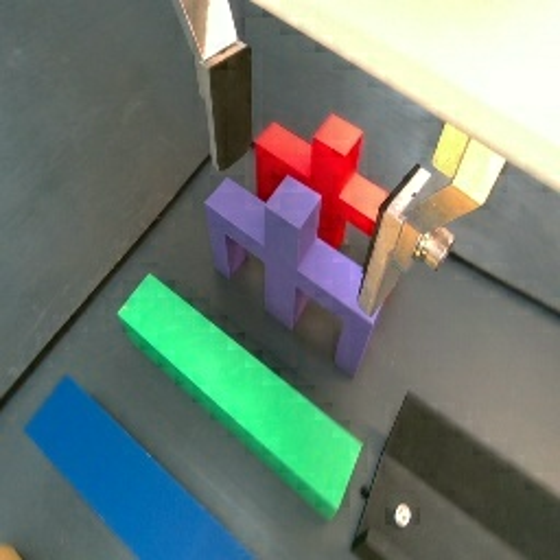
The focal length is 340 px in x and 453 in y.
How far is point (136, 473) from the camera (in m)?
0.222
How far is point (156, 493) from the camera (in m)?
0.217
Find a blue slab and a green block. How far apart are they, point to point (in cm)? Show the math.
Blue slab: at (154, 517), depth ≈ 21.1 cm
Green block: at (313, 453), depth ≈ 22.8 cm
Offset across the image ≈ 10.4 cm
Depth offset = 22.8 − 21.1 = 1.7 cm
Straight-line distance = √(offset across the image² + depth offset²) = √(10.4² + 1.7²) = 10.5 cm
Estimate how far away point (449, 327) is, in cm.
31.4
